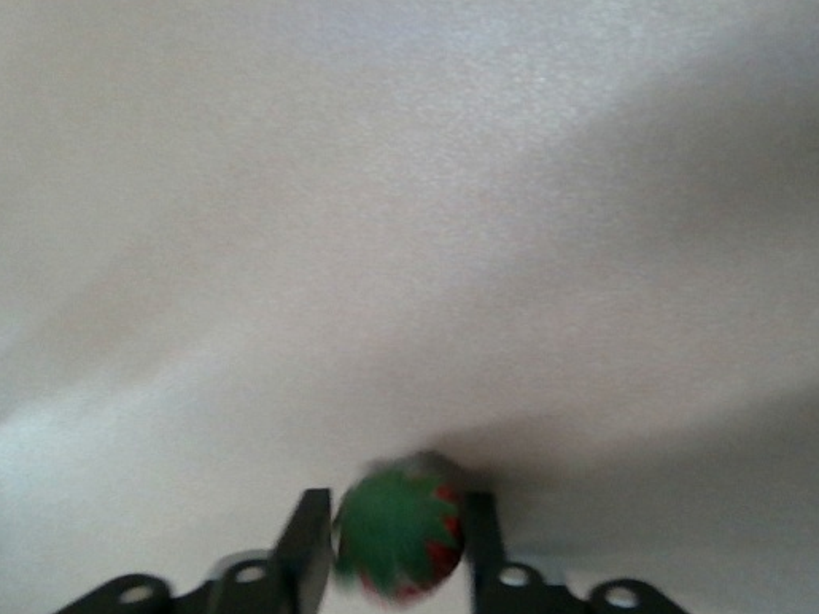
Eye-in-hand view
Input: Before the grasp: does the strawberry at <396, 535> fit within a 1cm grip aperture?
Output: Nope.
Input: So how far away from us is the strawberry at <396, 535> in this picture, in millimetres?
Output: 132
